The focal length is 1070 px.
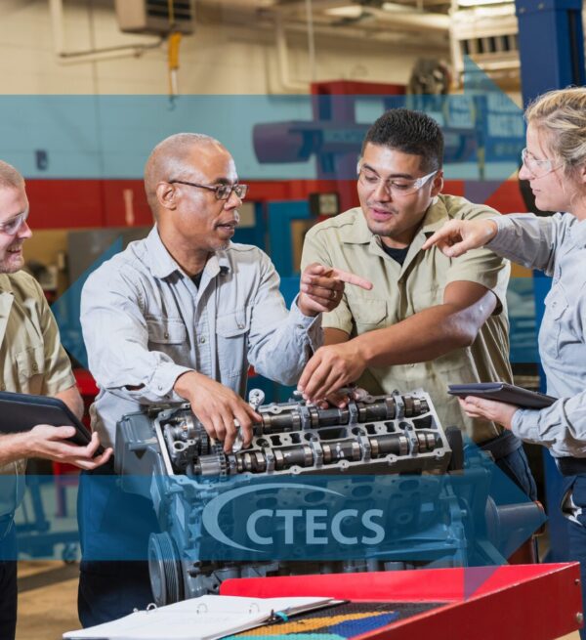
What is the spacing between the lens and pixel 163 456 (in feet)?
6.00

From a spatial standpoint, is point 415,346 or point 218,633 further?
point 415,346

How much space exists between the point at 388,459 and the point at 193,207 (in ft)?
2.17

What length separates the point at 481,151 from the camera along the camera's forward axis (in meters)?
6.34

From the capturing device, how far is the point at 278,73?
370 inches

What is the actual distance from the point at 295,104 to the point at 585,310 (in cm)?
797

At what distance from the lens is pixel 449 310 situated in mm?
2289

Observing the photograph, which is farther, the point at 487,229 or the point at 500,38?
the point at 500,38

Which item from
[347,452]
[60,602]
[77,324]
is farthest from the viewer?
[77,324]

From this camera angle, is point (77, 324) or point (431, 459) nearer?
point (431, 459)

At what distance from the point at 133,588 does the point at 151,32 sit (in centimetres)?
646

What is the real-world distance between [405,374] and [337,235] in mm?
358

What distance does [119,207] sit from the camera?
7215mm

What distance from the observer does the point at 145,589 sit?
2191mm

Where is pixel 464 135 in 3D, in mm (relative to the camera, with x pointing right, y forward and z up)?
(921, 5742, 992)

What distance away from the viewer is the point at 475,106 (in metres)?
6.12

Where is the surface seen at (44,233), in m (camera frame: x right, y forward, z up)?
(-1.67, 7.16, 0.58)

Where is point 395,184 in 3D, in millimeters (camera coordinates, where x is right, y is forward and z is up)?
(216, 2264, 288)

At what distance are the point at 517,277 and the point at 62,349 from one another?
2264mm

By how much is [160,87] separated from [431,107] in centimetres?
217

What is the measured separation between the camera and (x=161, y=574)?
5.90ft

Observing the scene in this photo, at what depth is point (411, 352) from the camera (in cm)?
226

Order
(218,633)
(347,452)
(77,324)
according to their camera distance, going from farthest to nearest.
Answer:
(77,324)
(347,452)
(218,633)
